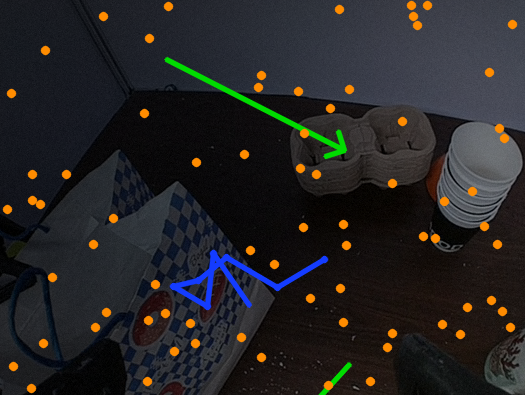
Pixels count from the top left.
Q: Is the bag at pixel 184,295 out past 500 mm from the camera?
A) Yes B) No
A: B)
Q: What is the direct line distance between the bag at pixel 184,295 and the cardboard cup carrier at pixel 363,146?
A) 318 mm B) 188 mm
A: A)
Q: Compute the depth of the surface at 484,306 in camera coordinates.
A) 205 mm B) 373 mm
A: B)
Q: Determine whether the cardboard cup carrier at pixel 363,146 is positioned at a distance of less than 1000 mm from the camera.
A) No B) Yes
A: B)
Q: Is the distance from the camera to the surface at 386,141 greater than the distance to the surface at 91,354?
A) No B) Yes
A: B)
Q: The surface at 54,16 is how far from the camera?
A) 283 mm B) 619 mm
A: B)
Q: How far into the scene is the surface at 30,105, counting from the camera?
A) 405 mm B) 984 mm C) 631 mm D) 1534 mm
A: C)
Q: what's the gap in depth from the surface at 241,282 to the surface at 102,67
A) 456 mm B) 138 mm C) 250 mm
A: A)
